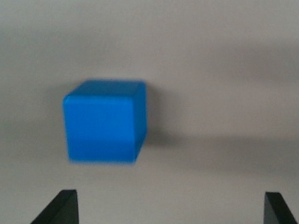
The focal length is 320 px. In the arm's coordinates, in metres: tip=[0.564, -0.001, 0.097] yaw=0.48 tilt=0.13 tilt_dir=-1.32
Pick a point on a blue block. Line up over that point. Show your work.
Blue block: pixel (106, 119)
Spot straight below the gripper: (185, 124)
Gap right in the image ≈ -0.052 m
Gap up in the image ≈ 0.021 m
Image right, in the arm's axes = (cos(yaw), sin(yaw)) = (cos(0.48), sin(0.48)) = (0.887, 0.462)
Image up, in the arm's axes = (-sin(yaw), cos(yaw)) = (-0.462, 0.887)
Move = gap right × image right + gap up × image up = -0.052 × (0.887, 0.462) + 0.021 × (-0.462, 0.887) = (-0.056, -0.005) m
Target = tip + move = (0.564, -0.001) + (-0.056, -0.005) = (0.508, -0.006) m
Length of the move = √((-0.056)² + (-0.005)²) = 0.056 m
Lined up to begin with (within 0.02 m)? 0.056 ≥ 0.02, so no
